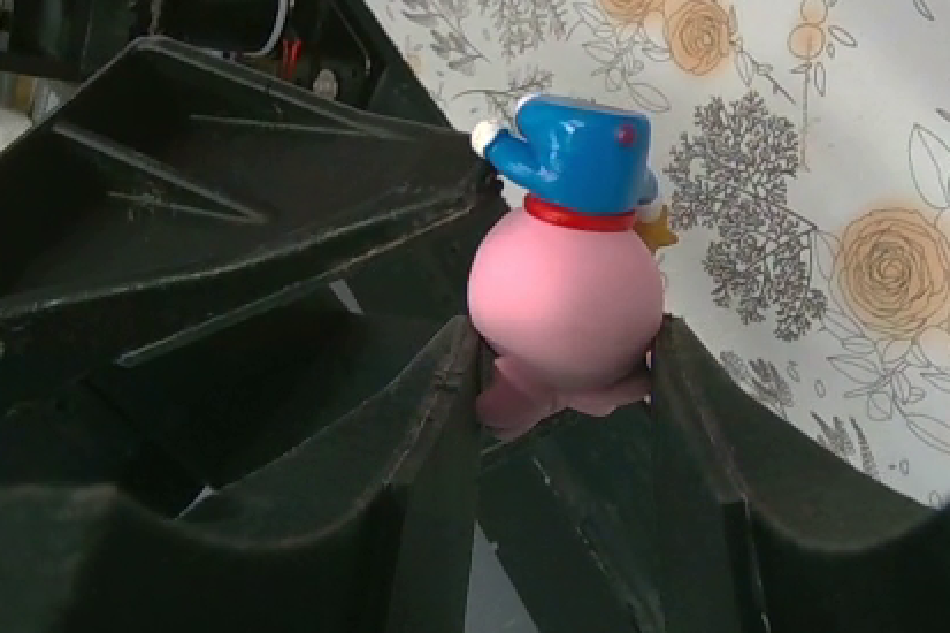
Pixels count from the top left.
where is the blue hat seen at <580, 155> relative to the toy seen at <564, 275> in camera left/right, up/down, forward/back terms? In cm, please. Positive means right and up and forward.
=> [+0.2, +1.7, +0.1]
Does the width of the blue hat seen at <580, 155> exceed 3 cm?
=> nope
